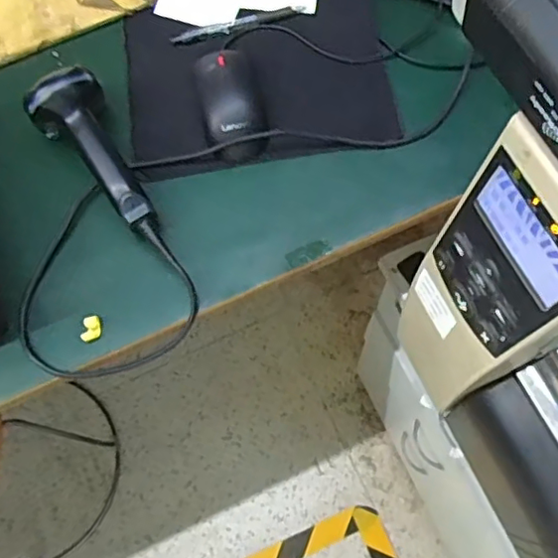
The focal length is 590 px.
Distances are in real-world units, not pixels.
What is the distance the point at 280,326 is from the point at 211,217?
2.487ft

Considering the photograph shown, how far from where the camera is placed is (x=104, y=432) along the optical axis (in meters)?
1.187

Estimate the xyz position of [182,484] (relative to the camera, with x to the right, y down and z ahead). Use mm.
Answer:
(-191, 404, 1166)

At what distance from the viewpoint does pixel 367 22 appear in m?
0.597

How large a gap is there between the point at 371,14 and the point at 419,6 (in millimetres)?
49

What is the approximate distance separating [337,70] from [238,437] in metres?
0.812

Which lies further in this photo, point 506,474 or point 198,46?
point 198,46

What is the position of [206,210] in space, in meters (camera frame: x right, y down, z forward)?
(-0.065, -0.061, 0.527)

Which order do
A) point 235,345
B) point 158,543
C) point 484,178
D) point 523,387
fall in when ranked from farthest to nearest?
point 235,345 > point 158,543 > point 523,387 > point 484,178

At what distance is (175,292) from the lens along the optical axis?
52.4cm

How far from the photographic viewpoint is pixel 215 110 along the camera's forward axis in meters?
0.561

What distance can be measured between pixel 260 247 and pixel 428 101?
0.709 feet

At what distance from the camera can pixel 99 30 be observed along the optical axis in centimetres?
60.7

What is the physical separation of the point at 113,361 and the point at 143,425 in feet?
2.471

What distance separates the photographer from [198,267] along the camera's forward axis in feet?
1.698

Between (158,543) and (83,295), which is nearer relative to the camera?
(83,295)

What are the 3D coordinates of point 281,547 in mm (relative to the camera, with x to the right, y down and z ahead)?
(5, 510, 1124)

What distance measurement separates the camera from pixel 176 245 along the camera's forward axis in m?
0.520

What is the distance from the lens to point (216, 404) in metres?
1.213

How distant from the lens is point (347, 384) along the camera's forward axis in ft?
4.004

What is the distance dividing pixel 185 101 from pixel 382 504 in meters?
0.878

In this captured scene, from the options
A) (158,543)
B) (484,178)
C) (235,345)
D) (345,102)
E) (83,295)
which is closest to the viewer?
(484,178)

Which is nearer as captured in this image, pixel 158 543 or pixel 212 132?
pixel 212 132
